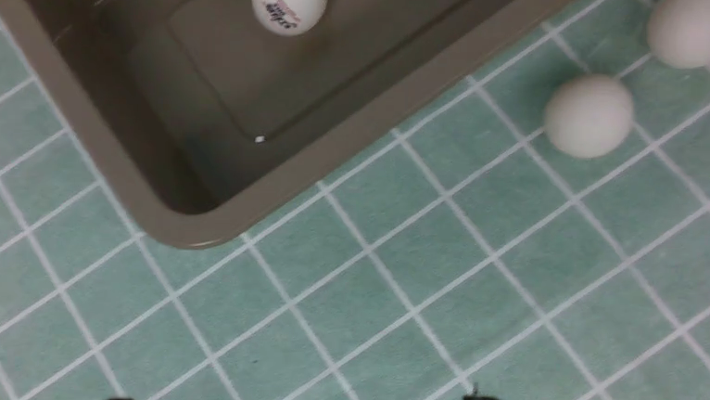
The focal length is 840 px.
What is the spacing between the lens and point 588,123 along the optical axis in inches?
15.96

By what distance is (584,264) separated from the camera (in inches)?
16.40

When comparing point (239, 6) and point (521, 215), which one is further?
point (239, 6)

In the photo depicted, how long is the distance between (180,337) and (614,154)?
0.236m

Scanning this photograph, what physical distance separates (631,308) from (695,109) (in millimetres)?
108

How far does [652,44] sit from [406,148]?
13.0cm

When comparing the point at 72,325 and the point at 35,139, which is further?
the point at 35,139

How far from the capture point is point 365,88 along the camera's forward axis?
1.493 feet

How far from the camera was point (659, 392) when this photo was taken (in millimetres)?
395

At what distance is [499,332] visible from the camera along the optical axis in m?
0.408

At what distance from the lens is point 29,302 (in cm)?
42.8

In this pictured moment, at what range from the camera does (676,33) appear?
421mm

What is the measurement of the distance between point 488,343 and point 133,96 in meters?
0.230

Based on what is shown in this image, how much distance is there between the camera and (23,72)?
47.5 centimetres

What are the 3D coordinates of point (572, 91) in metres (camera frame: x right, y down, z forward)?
(0.101, -0.051, 0.409)

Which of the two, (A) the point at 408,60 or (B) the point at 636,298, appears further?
(A) the point at 408,60

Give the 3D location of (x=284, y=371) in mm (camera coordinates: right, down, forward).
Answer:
(-35, 85, 408)

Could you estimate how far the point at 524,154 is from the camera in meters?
0.437

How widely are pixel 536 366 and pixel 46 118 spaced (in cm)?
29.5

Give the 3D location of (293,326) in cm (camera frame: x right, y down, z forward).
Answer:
(-3.1, 6.3, 41.5)

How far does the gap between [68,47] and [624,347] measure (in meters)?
0.298
